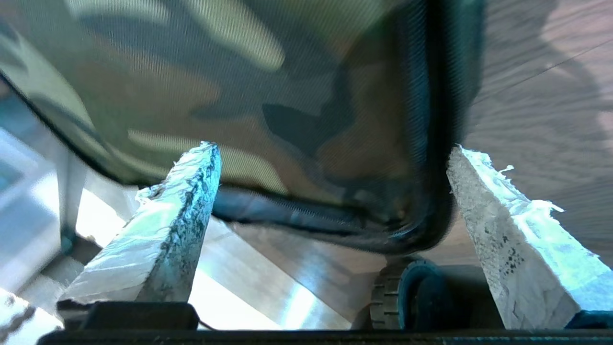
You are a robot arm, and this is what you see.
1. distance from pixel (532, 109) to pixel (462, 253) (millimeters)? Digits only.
240
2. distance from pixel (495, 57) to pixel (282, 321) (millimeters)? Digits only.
1082
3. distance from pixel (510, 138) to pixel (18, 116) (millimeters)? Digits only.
789
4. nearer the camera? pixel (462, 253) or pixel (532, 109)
pixel (532, 109)
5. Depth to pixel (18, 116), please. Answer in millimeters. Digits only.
577
